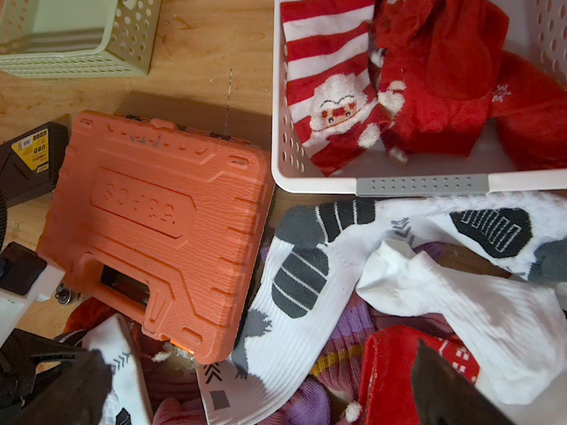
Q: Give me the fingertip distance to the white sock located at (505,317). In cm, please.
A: 21.6 centimeters.
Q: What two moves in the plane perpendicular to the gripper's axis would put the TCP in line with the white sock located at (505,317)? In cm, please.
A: 16.5 centimeters to the right, 9.4 centimeters down.
